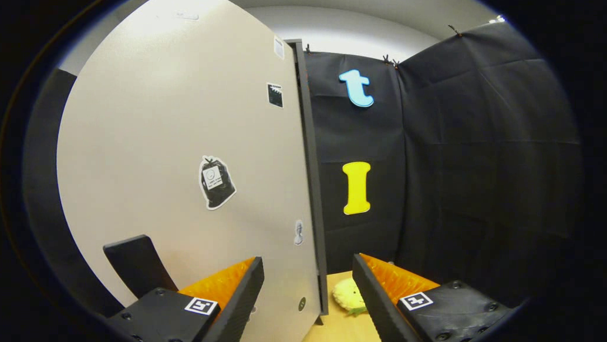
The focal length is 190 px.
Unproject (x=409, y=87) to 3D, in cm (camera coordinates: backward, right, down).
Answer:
(-96.9, 65.9, -61.1)

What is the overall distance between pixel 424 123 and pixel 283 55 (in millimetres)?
921

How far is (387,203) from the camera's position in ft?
3.389

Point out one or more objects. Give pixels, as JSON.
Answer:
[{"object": "shoe cabinet door", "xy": [185, 153]}]

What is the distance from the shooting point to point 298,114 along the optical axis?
1.165 feet

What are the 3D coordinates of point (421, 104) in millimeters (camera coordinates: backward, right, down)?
(-898, 672, -444)

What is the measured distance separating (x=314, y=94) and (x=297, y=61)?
2.037 feet

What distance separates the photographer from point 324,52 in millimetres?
969

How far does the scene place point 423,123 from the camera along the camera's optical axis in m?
0.901

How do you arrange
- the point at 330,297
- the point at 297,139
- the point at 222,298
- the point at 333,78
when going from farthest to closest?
the point at 333,78 > the point at 330,297 > the point at 297,139 > the point at 222,298

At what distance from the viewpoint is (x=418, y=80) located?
2.882ft

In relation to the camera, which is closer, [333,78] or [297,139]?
[297,139]

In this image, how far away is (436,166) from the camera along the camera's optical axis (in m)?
0.833

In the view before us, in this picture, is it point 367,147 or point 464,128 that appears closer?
point 464,128

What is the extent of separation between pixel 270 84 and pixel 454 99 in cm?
90.4

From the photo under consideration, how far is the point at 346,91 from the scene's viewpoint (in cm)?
97.1

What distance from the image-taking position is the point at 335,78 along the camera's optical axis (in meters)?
0.963

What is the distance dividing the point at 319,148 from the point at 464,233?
880 mm
